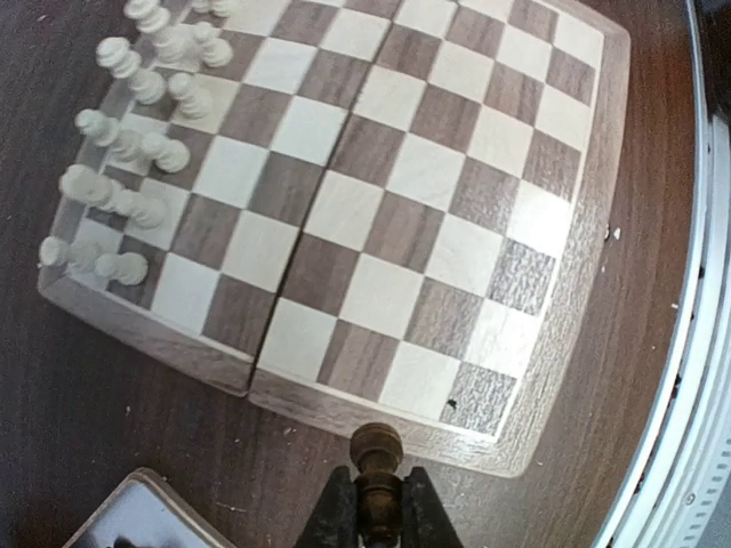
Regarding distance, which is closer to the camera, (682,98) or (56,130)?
(56,130)

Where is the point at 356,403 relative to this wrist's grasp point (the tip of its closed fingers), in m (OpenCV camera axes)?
(-0.010, 0.000, 0.074)

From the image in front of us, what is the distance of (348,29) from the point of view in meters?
0.17

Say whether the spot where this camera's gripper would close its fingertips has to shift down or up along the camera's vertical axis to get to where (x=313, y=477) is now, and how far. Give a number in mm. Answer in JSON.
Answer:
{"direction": "down", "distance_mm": 53}

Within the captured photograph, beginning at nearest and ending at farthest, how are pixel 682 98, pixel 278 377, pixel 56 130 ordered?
pixel 278 377, pixel 56 130, pixel 682 98

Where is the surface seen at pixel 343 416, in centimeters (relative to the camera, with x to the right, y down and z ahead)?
(-1.5, 5.9, 16.7)

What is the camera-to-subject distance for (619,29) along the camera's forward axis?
17.9 cm

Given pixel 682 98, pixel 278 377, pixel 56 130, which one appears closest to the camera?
pixel 278 377

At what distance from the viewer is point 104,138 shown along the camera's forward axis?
0.14m

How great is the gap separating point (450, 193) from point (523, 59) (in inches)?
3.66

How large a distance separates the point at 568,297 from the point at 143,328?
0.685ft

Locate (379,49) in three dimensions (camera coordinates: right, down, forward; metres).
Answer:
(0.002, -0.119, 0.171)

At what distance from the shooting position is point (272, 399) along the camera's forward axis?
16.5 centimetres

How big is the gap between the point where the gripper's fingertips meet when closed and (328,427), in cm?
7.8

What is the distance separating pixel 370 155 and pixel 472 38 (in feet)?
0.30

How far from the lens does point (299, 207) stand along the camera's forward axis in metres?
0.17

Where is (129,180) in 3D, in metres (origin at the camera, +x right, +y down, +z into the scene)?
(-0.126, -0.053, 0.165)

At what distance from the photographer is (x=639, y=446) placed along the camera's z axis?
0.20 m

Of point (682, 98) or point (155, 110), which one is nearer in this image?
point (155, 110)

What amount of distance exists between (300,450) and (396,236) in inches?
4.82

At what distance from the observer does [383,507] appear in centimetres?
7.9

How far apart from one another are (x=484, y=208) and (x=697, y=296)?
0.18 m

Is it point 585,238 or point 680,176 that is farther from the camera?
point 680,176

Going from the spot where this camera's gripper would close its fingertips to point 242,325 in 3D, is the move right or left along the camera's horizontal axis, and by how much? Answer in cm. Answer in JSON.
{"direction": "left", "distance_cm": 6.1}

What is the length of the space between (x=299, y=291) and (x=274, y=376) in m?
0.04

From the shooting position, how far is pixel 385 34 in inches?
6.73

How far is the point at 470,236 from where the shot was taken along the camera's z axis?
171mm
